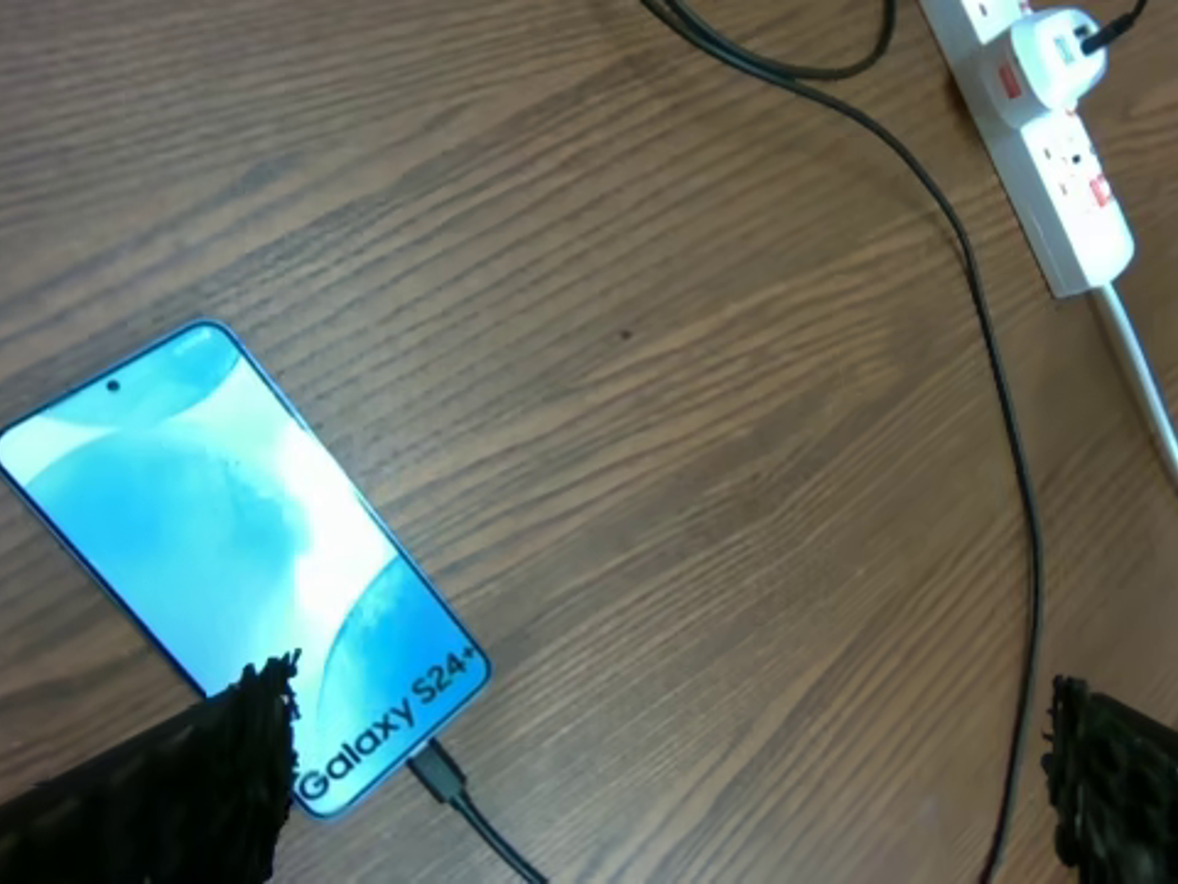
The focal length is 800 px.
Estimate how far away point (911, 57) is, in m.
0.440
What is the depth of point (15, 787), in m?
0.230
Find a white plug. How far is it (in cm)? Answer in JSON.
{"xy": [1024, 69], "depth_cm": 40.8}
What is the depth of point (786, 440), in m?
0.371
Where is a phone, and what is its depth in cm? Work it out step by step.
Location: (177, 477)
Endpoints: (96, 378), (409, 753)
Span in the image = sqrt((409 - 96)^2 + (753 - 378)^2) = 488 px
True span ≈ 15.6 cm
Distance from the camera = focal length * true span / span in the image = 800 * 15.6 / 488 = 25.6 cm
